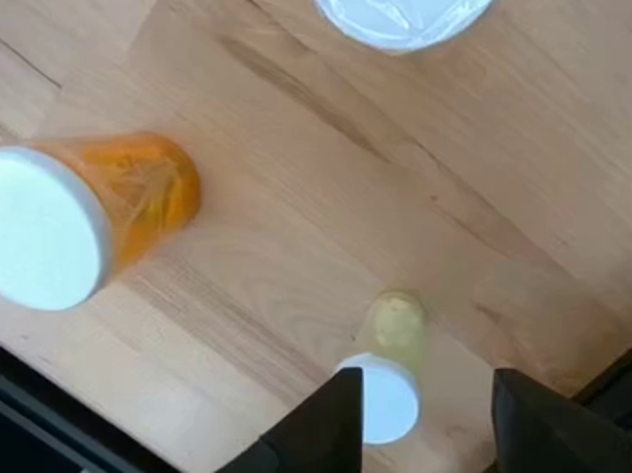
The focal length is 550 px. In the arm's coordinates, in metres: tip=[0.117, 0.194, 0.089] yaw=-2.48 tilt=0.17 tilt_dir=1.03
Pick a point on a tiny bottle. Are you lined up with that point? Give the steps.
Tiny bottle: at (383, 383)
Spot straight below the gripper: (455, 237)
Offset right in the image ≈ -0.016 m
Offset up in the image ≈ -0.022 m
Image right, in the arm's axes = (cos(yaw), sin(yaw)) = (cos(-2.48), sin(-2.48)) = (-0.789, -0.614)
Image up, in the arm's axes = (-sin(yaw), cos(yaw)) = (0.614, -0.789)
Move = offset right × image right + offset up × image up = -0.016 × (-0.789, -0.614) + (-0.022) × (0.614, -0.789) = (-0.001, 0.027) m
Target = tip + move = (0.117, 0.194) + (-0.001, 0.027) = (0.116, 0.221) m
Length of the move = √((-0.001)² + 0.027²) = 0.027 m
Lined up (within 0.02 m)? 0.027 ≥ 0.02, so no
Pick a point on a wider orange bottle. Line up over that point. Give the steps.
Wider orange bottle: at (62, 217)
Spot straight below the gripper: (455, 237)
Offset right in the image ≈ -0.098 m
Offset up in the image ≈ 0.023 m
Image right, in the arm's axes = (cos(yaw), sin(yaw)) = (cos(-2.48), sin(-2.48)) = (-0.789, -0.614)
Image up, in the arm's axes = (-sin(yaw), cos(yaw)) = (0.614, -0.789)
Move = offset right × image right + offset up × image up = -0.098 × (-0.789, -0.614) + 0.023 × (0.614, -0.789) = (0.091, 0.042) m
Target = tip + move = (0.117, 0.194) + (0.091, 0.042) = (0.208, 0.236) m
Length of the move = √(0.091² + 0.042²) = 0.100 m
Lined up before moving (within 0.02 m)? 0.100 ≥ 0.02, so no
